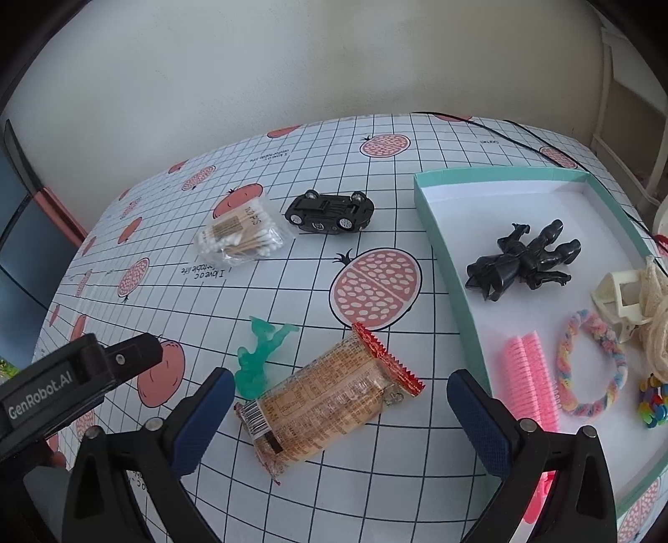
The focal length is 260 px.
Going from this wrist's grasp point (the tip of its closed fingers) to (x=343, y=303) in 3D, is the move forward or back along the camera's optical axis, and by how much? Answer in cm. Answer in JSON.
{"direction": "forward", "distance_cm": 4.9}

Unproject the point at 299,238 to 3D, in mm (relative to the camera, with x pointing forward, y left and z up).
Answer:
(223, 35, 51)

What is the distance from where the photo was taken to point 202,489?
0.405ft

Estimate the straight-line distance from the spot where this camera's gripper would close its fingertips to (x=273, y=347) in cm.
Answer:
6.2

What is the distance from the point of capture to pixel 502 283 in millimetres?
130

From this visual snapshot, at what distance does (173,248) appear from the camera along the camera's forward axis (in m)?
0.273

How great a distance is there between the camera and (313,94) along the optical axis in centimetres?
38.5

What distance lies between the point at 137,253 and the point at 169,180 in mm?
233

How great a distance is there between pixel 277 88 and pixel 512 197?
46.6cm

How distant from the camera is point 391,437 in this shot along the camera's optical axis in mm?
126

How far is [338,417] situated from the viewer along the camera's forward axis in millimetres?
119

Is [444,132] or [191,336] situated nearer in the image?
[191,336]

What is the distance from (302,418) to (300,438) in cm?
1.1

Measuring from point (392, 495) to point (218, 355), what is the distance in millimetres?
154

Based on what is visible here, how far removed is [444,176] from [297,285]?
0.507 feet

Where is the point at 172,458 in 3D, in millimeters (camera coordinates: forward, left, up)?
(52, 49, -48)

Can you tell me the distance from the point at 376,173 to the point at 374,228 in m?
0.087

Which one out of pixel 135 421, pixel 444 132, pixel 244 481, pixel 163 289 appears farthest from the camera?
pixel 444 132

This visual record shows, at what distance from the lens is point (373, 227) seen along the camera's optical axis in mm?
211

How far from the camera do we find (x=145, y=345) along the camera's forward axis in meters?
0.105

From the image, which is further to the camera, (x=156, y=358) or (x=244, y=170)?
(x=244, y=170)

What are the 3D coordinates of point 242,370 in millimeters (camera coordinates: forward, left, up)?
(157, 64, -50)

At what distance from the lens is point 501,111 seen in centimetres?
32.3

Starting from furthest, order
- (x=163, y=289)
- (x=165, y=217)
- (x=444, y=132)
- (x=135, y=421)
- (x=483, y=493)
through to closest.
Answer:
(x=165, y=217)
(x=444, y=132)
(x=163, y=289)
(x=135, y=421)
(x=483, y=493)

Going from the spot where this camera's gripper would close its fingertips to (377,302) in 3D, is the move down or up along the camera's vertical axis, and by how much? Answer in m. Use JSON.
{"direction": "up", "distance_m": 0.032}

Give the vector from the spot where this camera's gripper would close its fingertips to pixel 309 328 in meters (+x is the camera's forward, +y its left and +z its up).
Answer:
(0.045, 0.021, 0.014)

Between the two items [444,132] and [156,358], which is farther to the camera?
[444,132]
